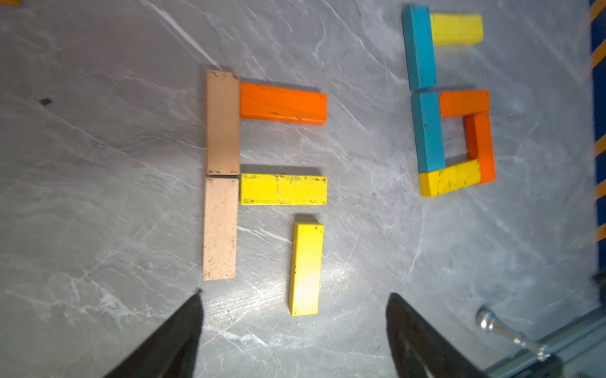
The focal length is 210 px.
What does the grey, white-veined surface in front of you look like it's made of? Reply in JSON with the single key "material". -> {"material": "marble or a marble-look material"}
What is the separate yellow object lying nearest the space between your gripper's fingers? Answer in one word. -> Block
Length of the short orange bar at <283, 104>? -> At its longest, the short orange bar at <283, 104> measures roughly 0.087 m.
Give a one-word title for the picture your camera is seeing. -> Blocks
